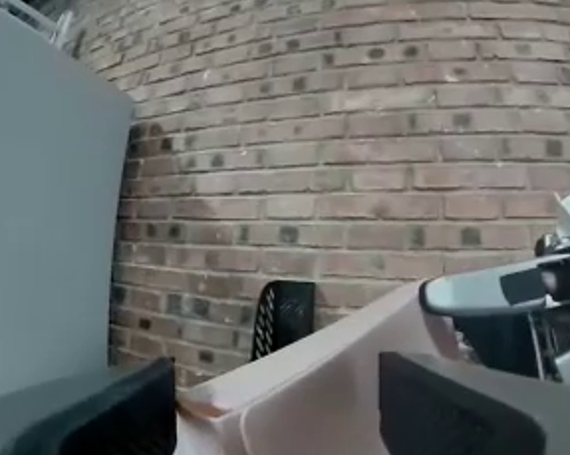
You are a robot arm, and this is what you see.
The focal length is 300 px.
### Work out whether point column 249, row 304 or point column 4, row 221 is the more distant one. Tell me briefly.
The farther one is point column 249, row 304.

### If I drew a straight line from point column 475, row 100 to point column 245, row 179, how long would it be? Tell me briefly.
Estimated: 52.8 cm.

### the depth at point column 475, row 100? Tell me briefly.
It's 53.9 cm away.

